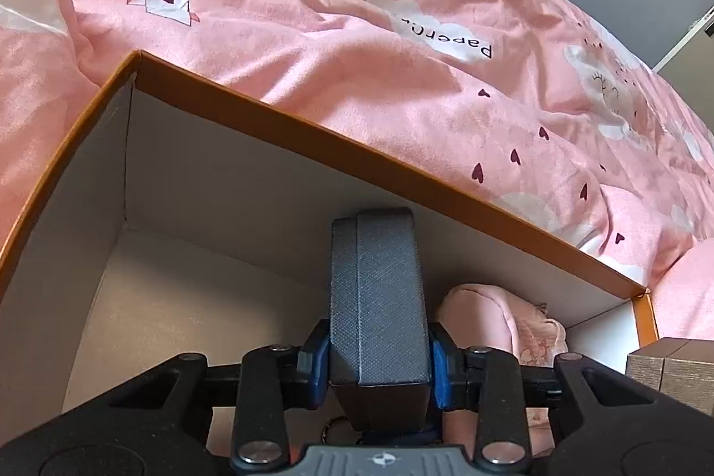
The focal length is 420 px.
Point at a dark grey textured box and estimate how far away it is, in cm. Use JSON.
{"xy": [377, 295], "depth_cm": 14.0}
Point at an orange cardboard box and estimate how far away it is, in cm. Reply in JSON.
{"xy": [380, 161], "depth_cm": 15.0}
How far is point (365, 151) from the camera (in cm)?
14.5
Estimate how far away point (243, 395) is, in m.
0.079
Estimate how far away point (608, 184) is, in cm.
39.3
